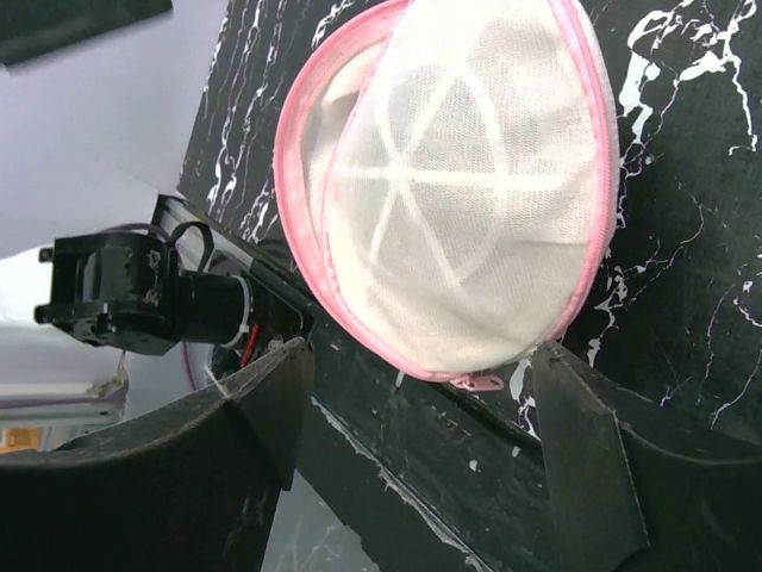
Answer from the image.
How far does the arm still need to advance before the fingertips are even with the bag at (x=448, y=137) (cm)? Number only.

6.8

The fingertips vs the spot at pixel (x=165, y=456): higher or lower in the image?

higher

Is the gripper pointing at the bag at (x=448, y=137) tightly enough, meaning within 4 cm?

yes

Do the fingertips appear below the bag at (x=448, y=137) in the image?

yes

